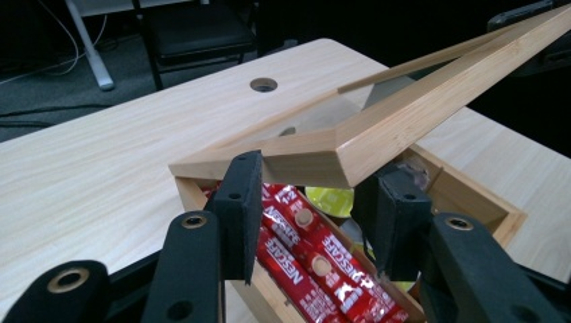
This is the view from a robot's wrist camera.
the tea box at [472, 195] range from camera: 28.2 cm
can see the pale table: YES
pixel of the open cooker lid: No open cooker lid in this image
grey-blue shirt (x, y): No grey-blue shirt in this image
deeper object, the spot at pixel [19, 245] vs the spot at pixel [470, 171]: The spot at pixel [470, 171]
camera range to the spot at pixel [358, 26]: 131.6 cm
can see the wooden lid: YES
